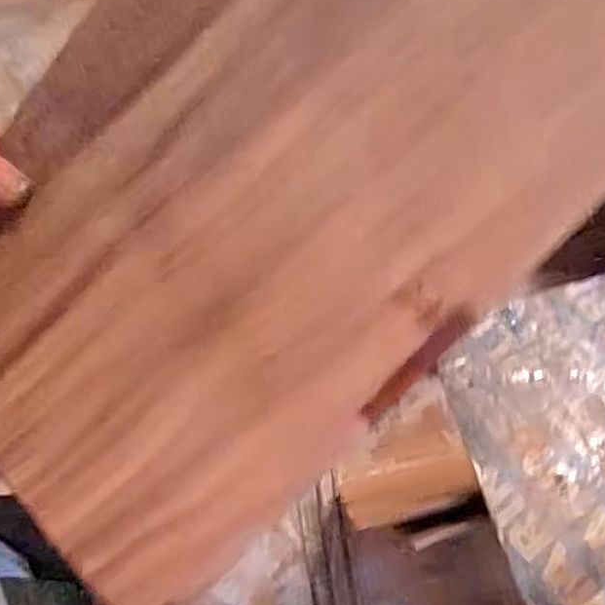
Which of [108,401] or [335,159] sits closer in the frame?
[335,159]

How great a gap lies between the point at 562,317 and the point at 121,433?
1.295ft

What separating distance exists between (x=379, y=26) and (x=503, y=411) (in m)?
0.345

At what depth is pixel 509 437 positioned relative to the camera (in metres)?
0.525

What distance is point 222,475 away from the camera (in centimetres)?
35.9

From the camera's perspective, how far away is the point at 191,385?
359 mm

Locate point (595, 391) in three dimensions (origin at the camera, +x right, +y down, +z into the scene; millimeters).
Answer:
(255, 76, 533)

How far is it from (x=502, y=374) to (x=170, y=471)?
311 millimetres

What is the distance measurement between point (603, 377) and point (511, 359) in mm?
80

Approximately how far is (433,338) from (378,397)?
42 mm

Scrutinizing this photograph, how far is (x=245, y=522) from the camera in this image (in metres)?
0.361

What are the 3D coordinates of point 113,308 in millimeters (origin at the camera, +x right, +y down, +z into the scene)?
(-107, 3, 373)

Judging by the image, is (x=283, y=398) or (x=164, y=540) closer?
(x=283, y=398)

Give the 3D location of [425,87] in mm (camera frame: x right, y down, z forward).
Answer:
(61, -106, 311)

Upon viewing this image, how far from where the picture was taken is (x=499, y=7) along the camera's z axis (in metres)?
0.302

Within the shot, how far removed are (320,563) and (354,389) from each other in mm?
970

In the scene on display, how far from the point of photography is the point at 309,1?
0.338m

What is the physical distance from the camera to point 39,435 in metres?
0.402

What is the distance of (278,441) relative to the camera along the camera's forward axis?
0.348 m

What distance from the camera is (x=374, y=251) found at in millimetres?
330

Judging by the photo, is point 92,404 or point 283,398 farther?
point 92,404
